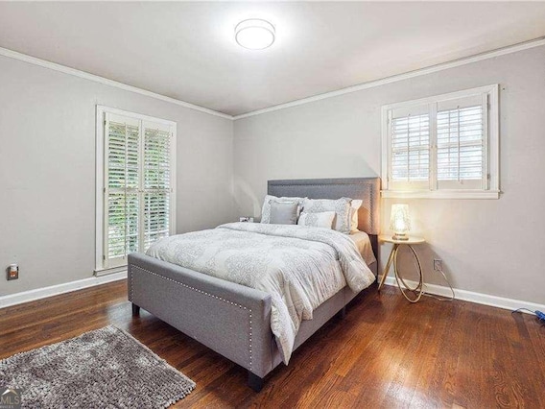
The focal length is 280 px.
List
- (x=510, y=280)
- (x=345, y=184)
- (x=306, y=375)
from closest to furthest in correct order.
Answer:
(x=306, y=375) → (x=510, y=280) → (x=345, y=184)

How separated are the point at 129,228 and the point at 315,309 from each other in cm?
276

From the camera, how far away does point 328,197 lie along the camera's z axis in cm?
385

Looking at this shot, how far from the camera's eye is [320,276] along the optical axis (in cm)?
211

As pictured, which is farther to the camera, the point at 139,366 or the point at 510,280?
the point at 510,280

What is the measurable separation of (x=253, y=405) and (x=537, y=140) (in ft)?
10.8

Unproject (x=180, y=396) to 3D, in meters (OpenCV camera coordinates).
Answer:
(-0.52, 1.08, 1.55)

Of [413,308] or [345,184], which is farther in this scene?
[345,184]

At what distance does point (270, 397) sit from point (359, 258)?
153 cm

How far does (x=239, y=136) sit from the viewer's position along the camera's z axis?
203 inches

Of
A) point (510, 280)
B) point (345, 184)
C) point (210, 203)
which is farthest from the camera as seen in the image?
point (210, 203)

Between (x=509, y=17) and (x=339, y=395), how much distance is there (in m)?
3.12

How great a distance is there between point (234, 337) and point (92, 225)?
8.64 ft

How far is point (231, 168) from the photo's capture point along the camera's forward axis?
17.2ft

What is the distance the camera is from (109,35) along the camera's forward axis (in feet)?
8.11

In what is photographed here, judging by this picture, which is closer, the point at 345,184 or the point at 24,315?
the point at 24,315

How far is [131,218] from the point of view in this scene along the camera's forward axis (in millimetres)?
3672

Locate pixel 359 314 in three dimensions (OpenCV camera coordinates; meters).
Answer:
(0.83, 1.05, 2.67)

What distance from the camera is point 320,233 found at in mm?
2686

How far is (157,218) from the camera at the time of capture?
13.1ft

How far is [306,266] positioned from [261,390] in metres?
0.81

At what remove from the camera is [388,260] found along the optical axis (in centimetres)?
332

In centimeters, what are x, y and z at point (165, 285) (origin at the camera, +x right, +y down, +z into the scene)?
(-85, 65, 220)
